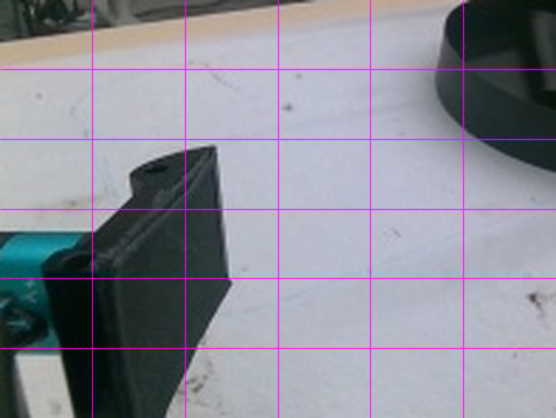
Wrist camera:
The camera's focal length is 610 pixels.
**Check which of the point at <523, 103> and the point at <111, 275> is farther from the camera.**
point at <523, 103>

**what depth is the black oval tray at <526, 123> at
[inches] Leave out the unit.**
10.0

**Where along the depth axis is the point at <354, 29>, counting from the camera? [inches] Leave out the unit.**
15.0

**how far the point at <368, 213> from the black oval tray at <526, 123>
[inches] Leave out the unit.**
3.3

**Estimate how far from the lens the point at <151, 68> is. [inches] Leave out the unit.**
13.2

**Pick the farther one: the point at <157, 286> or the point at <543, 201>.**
point at <543, 201>

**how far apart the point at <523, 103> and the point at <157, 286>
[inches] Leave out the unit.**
8.5

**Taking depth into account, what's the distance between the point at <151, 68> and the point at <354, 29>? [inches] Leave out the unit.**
5.1

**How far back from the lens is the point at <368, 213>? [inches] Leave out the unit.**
9.5

